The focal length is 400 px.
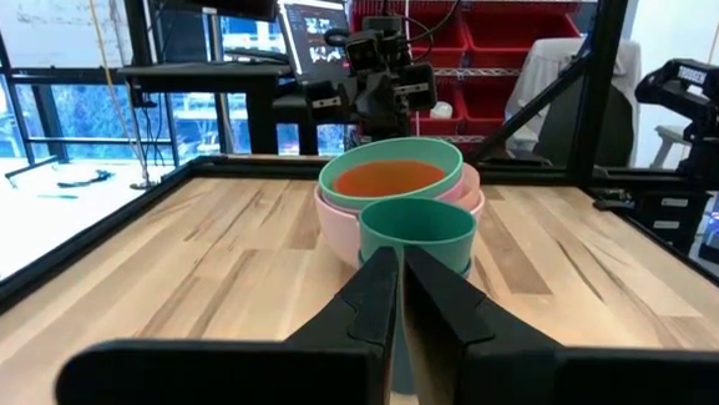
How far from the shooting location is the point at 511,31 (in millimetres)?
2061

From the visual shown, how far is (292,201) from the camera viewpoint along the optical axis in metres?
0.665

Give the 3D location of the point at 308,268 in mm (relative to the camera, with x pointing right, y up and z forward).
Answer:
(-59, -76, 466)

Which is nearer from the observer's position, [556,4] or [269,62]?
[269,62]

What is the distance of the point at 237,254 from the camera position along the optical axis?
1.616ft

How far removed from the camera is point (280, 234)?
21.53 inches

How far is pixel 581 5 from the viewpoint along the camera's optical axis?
1.946 metres

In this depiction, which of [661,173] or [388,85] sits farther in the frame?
[661,173]

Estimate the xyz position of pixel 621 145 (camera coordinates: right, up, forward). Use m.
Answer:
(0.998, 0.219, 1.533)

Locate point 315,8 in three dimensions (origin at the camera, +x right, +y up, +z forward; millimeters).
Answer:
(-137, 605, 1245)

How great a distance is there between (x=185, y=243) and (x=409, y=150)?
1.017 feet

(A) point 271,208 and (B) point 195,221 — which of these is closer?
(B) point 195,221

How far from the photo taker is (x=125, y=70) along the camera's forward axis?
1.092m

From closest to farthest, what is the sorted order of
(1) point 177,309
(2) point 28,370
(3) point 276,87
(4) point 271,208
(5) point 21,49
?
1. (2) point 28,370
2. (1) point 177,309
3. (4) point 271,208
4. (3) point 276,87
5. (5) point 21,49

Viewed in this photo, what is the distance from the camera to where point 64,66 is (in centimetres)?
294.2

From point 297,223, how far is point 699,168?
2.426 feet

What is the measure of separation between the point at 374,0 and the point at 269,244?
67.01 inches

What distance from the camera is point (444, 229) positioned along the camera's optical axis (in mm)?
291

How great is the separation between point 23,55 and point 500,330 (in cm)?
394.3

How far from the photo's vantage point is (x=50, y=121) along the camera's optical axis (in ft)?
10.568

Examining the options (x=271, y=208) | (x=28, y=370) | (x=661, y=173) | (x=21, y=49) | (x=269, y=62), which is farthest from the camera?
(x=21, y=49)

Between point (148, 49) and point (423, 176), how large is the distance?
102.6 cm

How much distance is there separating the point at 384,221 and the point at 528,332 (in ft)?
0.777
